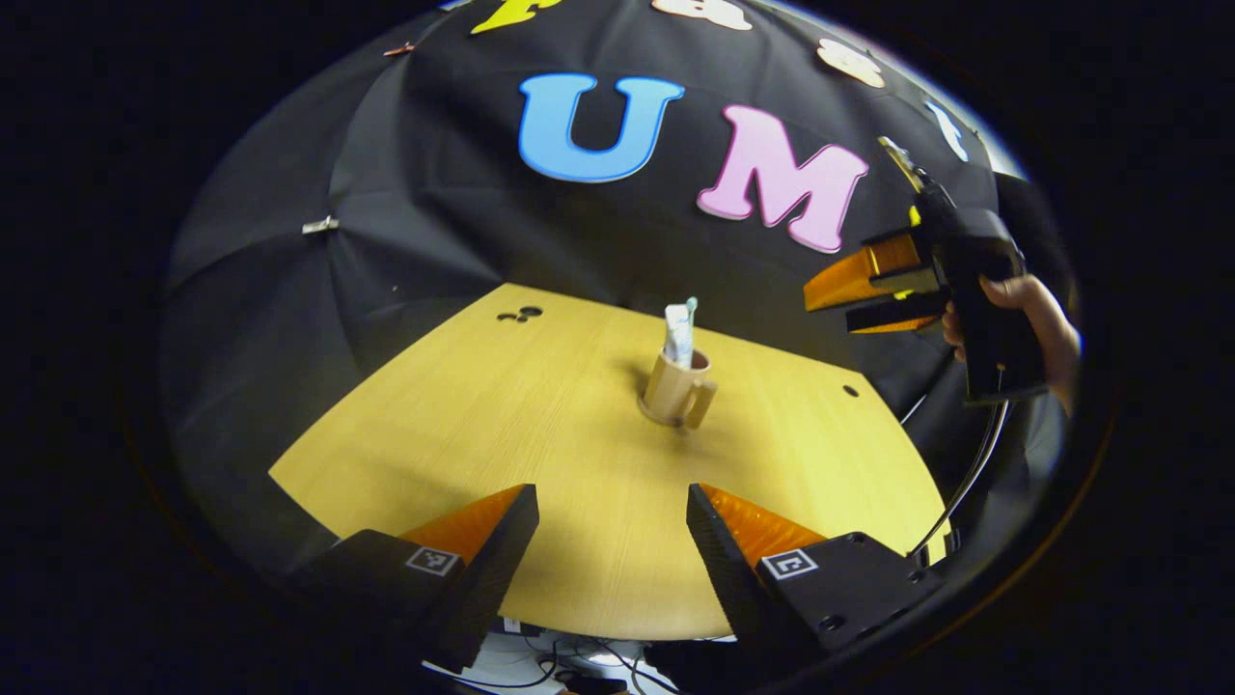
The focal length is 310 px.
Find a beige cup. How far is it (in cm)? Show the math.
Position in the image: (675, 402)
Edge pixels: (651, 375), (711, 401)
Span in the image = sqrt((711 - 651)^2 + (401 - 375)^2) = 65 px
Real span: about 9.2 cm
Distance from the camera = focal length * real span / span in the image = 310 * 9.2 / 65 = 43.9 cm
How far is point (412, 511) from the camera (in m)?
0.229
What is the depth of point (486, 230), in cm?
64.4
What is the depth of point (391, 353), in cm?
64.6
